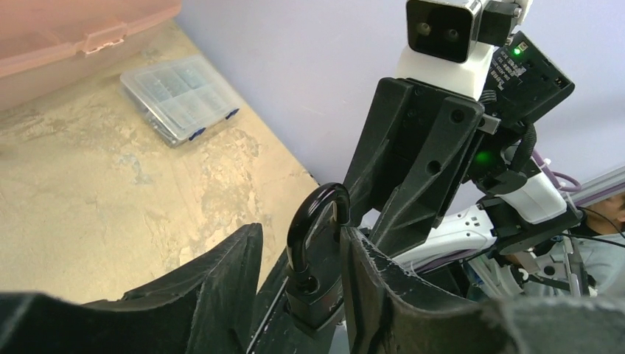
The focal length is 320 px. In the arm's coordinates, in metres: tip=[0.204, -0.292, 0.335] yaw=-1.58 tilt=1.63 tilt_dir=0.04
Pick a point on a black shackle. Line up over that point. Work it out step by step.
Black shackle: pixel (331, 193)
Spot straight below the gripper: (300, 231)
Error right in the picture ≈ 0.002 m
Error up in the picture ≈ 0.013 m
Picture right, in the arm's axes = (cos(yaw), sin(yaw)) = (cos(-1.58), sin(-1.58)) = (-0.009, -1.000)
Picture up, in the arm's axes = (-sin(yaw), cos(yaw)) = (1.000, -0.009)
Move = error right × picture right + error up × picture up = 0.002 × (-0.009, -1.000) + 0.013 × (1.000, -0.009) = (0.013, -0.002) m
Target = tip + move = (0.204, -0.292) + (0.013, -0.002) = (0.217, -0.294) m
Distance to move = √(0.013² + (-0.002)²) = 0.013 m
Already lined up (within 0.02 m)? 0.013 < 0.02, so yes
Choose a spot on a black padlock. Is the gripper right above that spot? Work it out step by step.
Black padlock: pixel (313, 269)
Spot straight below the gripper: (300, 231)
Error right in the picture ≈ 0.024 m
Error up in the picture ≈ -0.002 m
Picture right, in the arm's axes = (cos(yaw), sin(yaw)) = (cos(-1.58), sin(-1.58)) = (-0.009, -1.000)
Picture up, in the arm's axes = (-sin(yaw), cos(yaw)) = (1.000, -0.009)
Move = error right × picture right + error up × picture up = 0.024 × (-0.009, -1.000) + (-0.002) × (1.000, -0.009) = (-0.002, -0.024) m
Target = tip + move = (0.204, -0.292) + (-0.002, -0.024) = (0.202, -0.316) m
Distance to move = √((-0.002)² + (-0.024)²) = 0.024 m
Lined up (within 0.02 m)? 0.024 ≥ 0.02, so no
